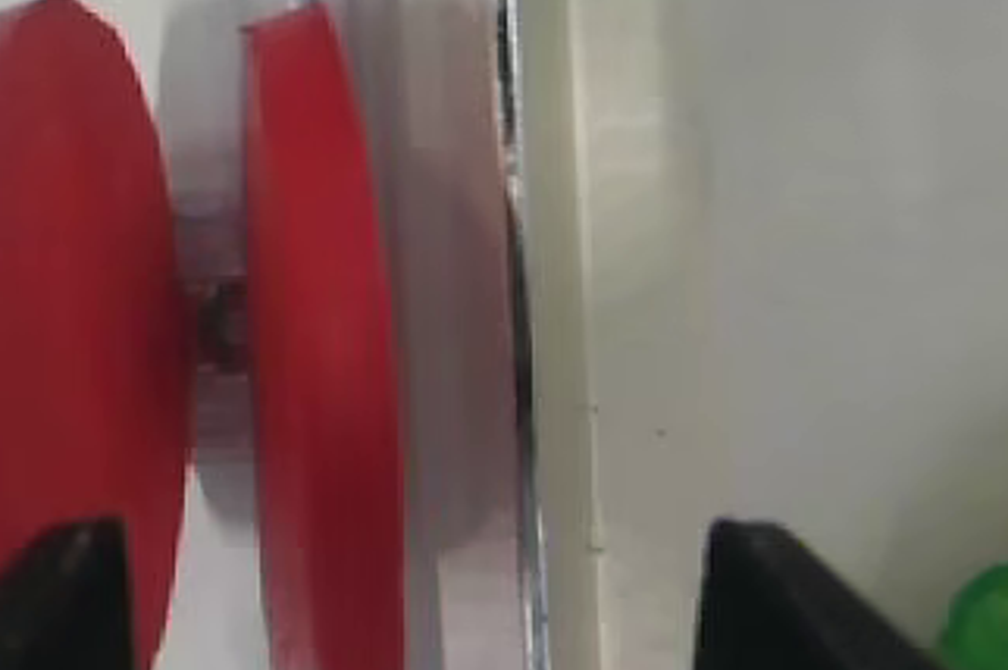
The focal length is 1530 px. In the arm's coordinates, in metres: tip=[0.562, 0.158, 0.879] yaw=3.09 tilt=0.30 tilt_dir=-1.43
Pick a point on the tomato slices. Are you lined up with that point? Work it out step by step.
Tomato slices: pixel (42, 314)
Where the gripper would land: (421, 525)
Offset right in the image ≈ -0.038 m
Offset up in the image ≈ 0.018 m
Image right, in the arm's axes = (cos(yaw), sin(yaw)) = (cos(3.09), sin(3.09)) = (-0.999, 0.052)
Image up, in the arm's axes = (-sin(yaw), cos(yaw)) = (-0.052, -0.999)
Move = offset right · image right + offset up · image up = -0.038 · (-0.999, 0.052) + 0.018 · (-0.052, -0.999) = (0.037, -0.020) m
New position = tip + move = (0.562, 0.158) + (0.037, -0.020) = (0.599, 0.138) m
Length of the move = √(0.037² + (-0.020)²) = 0.042 m
Lined up (within 0.02 m)? 0.042 ≥ 0.02, so no
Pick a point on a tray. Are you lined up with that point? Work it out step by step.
Tray: pixel (896, 17)
Where the gripper would land: (421, 525)
Offset right in the image ≈ 0.060 m
Offset up in the image ≈ 0.049 m
Image right, in the arm's axes = (cos(yaw), sin(yaw)) = (cos(3.09), sin(3.09)) = (-0.999, 0.052)
Image up, in the arm's axes = (-sin(yaw), cos(yaw)) = (-0.052, -0.999)
Move = offset right · image right + offset up · image up = 0.060 · (-0.999, 0.052) + 0.049 · (-0.052, -0.999) = (-0.062, -0.046) m
New position = tip + move = (0.562, 0.158) + (-0.062, -0.046) = (0.500, 0.112) m
Length of the move = √((-0.062)² + (-0.046)²) = 0.077 m
Lined up (within 0.02 m)? 0.077 ≥ 0.02, so no
